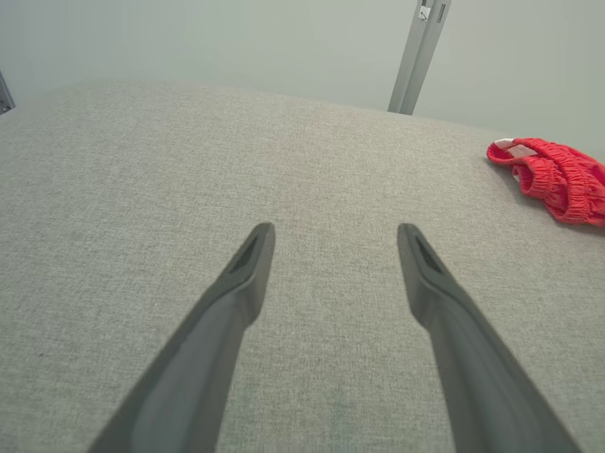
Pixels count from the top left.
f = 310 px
Query: How far does the garment at (559, 182) sit from the spot at (270, 87)?
A. 165 cm
B. 64 cm
C. 39 cm
D. 103 cm
Result: B
Query: Between the spot at (74, 328) and the garment at (559, 182), which is at greater depth?
A. the spot at (74, 328)
B. the garment at (559, 182)
Result: B
Query: please estimate depth for the spot at (270, 87)
A. 73 cm
B. 45 cm
C. 28 cm
Result: A
Query: Next: the spot at (297, 174) or the spot at (325, 299), which is closer to the camera?
A. the spot at (297, 174)
B. the spot at (325, 299)
Result: B
Query: what is distance of the spot at (570, 133) to the camera
A. 121 cm
B. 201 cm
C. 73 cm
Result: C
Query: I need to know: is the spot at (464, 242) over 40 cm from the camera?
A. Yes
B. No
Result: B
